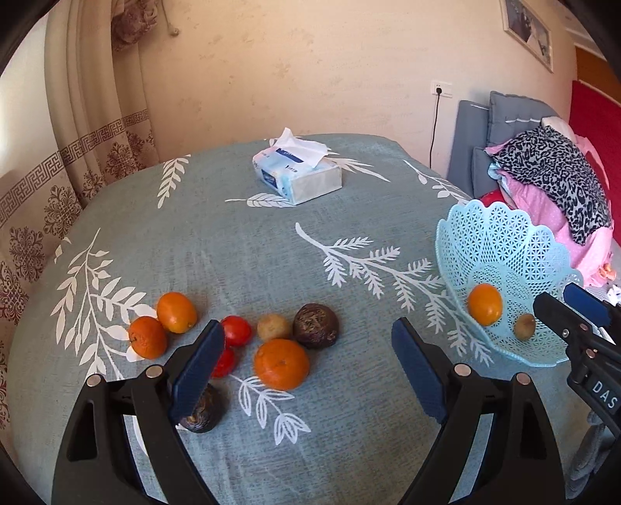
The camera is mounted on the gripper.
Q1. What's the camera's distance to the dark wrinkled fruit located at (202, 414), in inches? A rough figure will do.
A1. Somewhere near 5 inches.

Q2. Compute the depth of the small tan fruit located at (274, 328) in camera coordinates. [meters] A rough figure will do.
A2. 0.18 meters from the camera.

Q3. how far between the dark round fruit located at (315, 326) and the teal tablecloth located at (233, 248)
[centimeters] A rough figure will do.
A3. The distance is about 15 centimeters.

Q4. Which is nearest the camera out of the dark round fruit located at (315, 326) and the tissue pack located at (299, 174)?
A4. That would be the dark round fruit.

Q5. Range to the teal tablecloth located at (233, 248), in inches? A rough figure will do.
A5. Maybe 11 inches.

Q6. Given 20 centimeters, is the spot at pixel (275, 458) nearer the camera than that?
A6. Yes.

